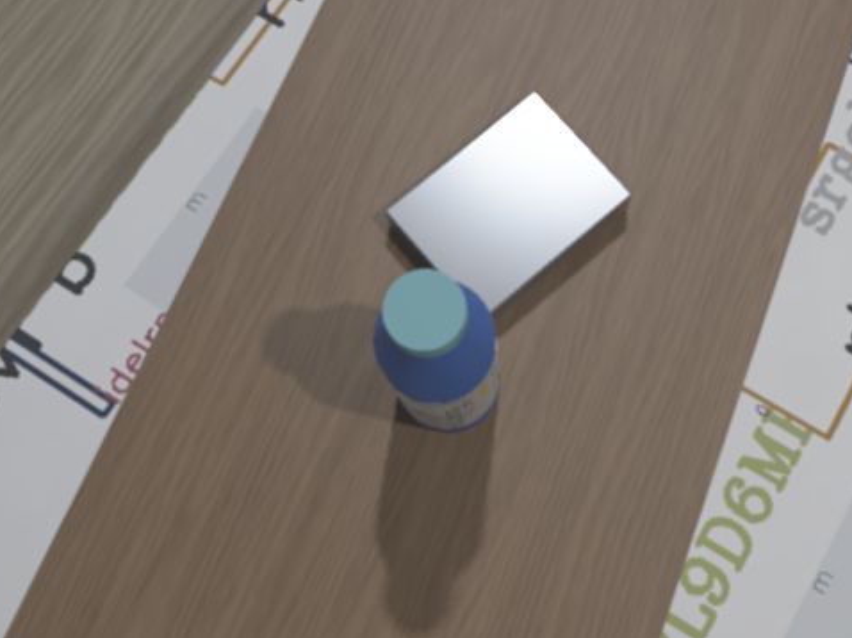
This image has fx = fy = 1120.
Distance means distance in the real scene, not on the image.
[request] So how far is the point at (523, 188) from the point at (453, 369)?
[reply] 15.2 cm
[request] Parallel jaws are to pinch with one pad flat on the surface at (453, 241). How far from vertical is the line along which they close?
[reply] 0°
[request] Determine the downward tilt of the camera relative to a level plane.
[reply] 76°
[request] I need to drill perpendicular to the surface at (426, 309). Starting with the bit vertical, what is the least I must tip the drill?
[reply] 0°
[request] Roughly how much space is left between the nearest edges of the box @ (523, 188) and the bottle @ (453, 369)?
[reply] 0.6 cm
